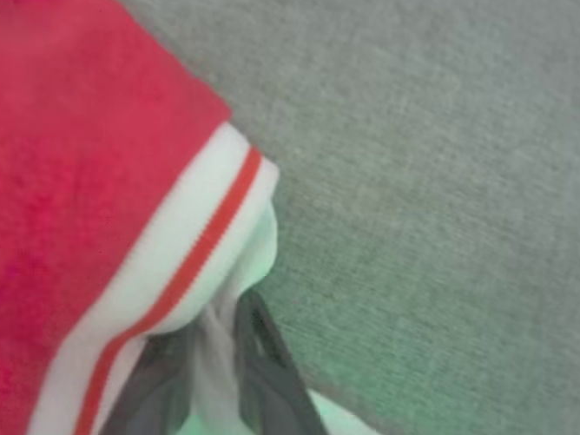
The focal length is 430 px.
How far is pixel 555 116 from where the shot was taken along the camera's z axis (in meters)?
0.141

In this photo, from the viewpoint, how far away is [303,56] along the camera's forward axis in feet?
0.399

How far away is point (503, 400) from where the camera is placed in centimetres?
12.9

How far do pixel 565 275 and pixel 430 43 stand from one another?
0.078 metres

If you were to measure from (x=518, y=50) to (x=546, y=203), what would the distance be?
46mm

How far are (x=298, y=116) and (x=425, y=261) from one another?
53 millimetres

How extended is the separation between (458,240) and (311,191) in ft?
0.145

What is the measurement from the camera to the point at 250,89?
11.6cm

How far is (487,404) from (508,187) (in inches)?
2.41

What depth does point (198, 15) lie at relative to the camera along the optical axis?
0.376 feet

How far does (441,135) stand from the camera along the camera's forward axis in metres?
0.131

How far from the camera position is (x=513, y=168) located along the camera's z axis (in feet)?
0.446

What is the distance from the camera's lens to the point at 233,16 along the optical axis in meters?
0.117

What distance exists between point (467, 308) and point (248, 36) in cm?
9.7

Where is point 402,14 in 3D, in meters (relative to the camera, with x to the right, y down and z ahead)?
(0.032, -0.059, 0.131)

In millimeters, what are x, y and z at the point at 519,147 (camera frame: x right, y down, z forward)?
(66, -20, 137)

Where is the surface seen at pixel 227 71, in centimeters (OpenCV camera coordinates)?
(-1.7, -4.0, 11.5)

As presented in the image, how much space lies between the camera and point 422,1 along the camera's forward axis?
13.3 centimetres
